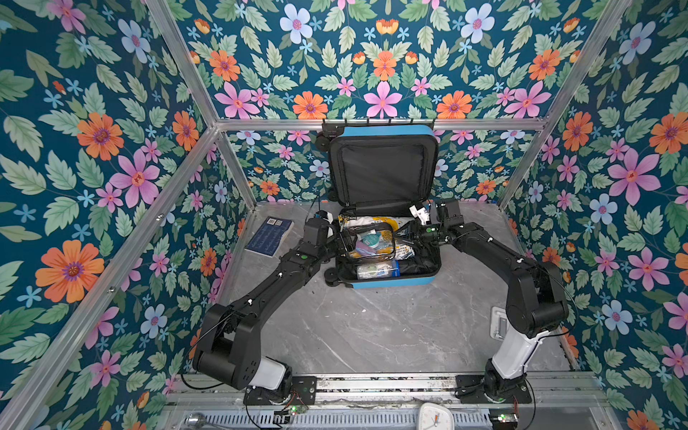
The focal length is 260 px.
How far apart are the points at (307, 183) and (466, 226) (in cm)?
73.5
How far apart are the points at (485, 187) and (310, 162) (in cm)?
79.2
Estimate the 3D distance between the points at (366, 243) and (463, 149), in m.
0.538
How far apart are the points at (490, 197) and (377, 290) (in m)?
0.727
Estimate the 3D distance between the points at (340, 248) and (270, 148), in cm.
55.0
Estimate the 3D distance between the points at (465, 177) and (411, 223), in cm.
50.0
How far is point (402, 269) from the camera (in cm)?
97.9
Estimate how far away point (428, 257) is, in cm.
97.7
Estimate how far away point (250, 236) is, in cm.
111.7
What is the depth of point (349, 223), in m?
1.022
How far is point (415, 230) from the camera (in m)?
0.792
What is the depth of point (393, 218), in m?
1.036
